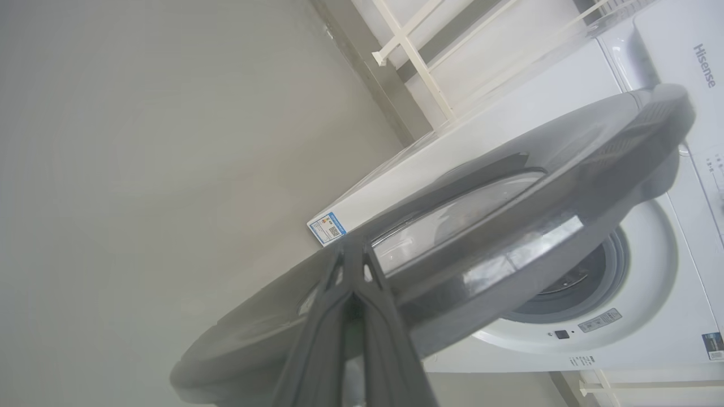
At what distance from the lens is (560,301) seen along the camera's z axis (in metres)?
0.56

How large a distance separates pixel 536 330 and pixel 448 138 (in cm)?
47.0

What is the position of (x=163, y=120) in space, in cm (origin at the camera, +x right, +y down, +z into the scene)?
(-48.5, -23.7, 65.5)

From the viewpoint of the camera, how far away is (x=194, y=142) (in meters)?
0.69

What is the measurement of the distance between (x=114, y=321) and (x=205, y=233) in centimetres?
23.0

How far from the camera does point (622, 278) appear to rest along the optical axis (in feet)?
1.53

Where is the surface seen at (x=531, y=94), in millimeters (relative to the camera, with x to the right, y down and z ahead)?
(242, -176, 388)

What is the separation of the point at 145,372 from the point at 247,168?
51.3cm

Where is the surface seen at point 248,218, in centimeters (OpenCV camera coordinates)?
(-29.3, 0.3, 70.6)

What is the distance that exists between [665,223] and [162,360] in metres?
0.85

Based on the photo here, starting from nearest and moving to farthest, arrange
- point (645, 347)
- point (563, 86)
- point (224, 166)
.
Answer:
1. point (563, 86)
2. point (645, 347)
3. point (224, 166)

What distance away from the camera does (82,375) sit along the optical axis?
0.39m

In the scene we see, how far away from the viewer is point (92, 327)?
0.43 metres

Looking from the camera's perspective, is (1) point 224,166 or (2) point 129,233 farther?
(1) point 224,166

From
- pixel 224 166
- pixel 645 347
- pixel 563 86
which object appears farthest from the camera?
pixel 224 166

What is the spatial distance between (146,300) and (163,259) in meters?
0.08

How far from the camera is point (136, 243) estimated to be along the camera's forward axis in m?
0.52

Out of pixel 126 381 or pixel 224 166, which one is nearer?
pixel 126 381

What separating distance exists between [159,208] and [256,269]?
244 mm

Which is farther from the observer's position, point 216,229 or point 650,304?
point 216,229

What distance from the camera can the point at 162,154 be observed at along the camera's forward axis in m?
0.62

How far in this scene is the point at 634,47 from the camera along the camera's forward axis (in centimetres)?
31.3

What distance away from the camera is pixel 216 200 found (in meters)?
0.67
